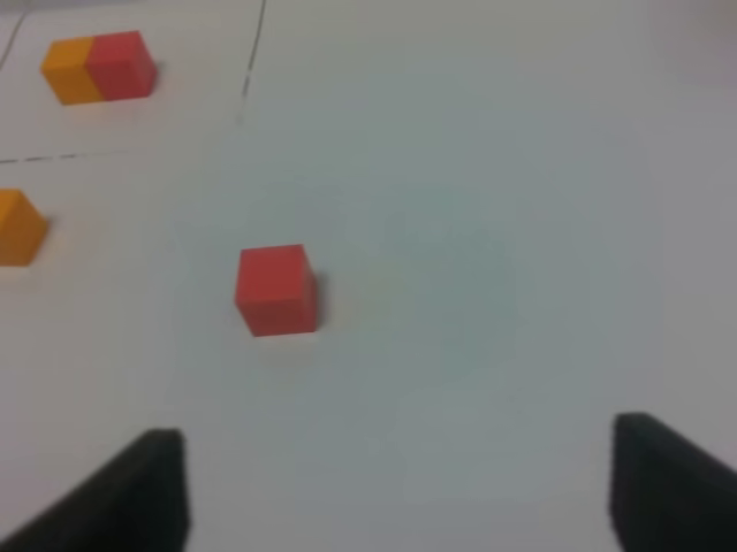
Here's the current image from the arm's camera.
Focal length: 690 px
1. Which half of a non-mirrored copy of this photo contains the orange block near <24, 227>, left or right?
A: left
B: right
A
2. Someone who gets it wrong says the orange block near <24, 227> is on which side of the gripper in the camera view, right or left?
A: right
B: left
A
